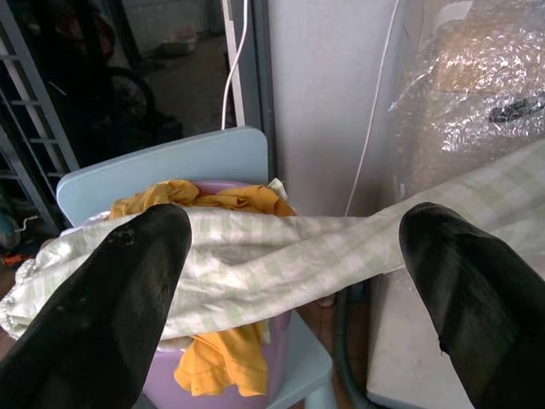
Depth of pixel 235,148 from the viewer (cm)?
64.7 cm
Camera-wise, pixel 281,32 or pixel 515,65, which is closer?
Pixel 515,65
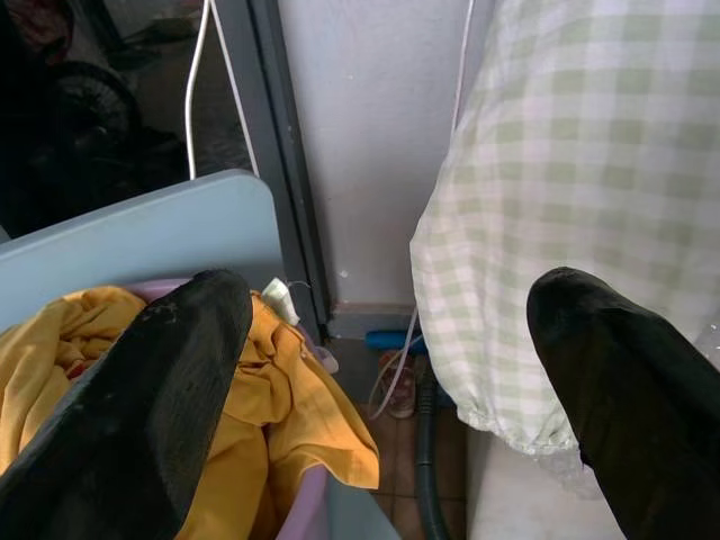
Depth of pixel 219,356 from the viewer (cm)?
8.4 cm
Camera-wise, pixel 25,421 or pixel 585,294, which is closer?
Pixel 585,294
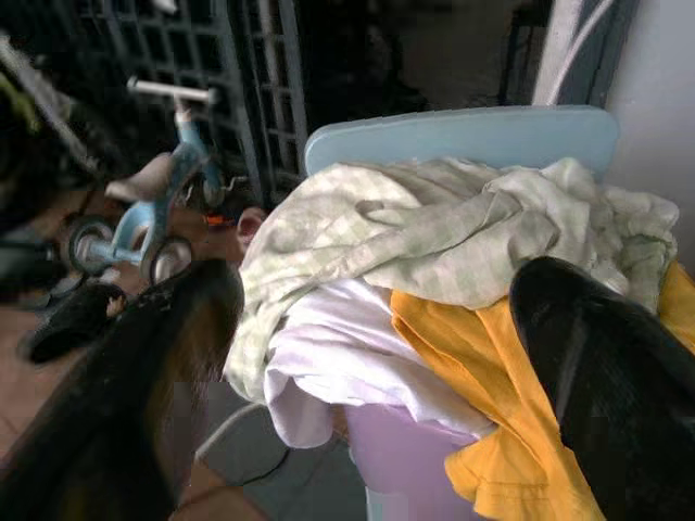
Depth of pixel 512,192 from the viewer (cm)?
34.3 cm
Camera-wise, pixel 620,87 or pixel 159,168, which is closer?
Pixel 620,87
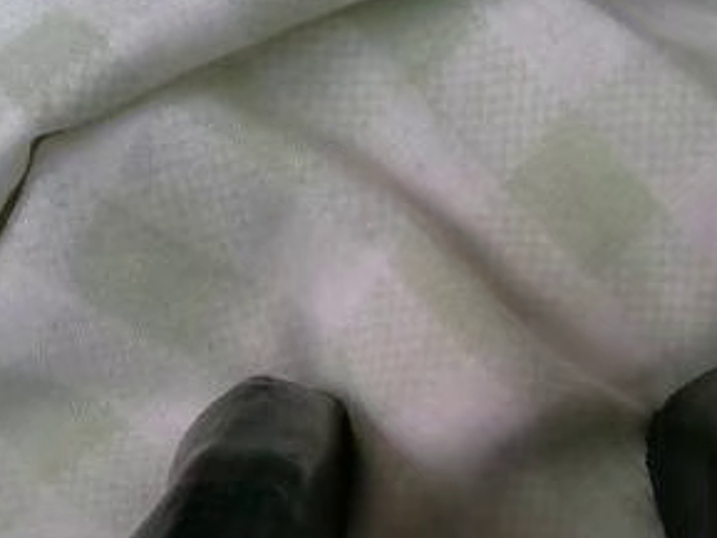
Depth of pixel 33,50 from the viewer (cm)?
9.8 cm
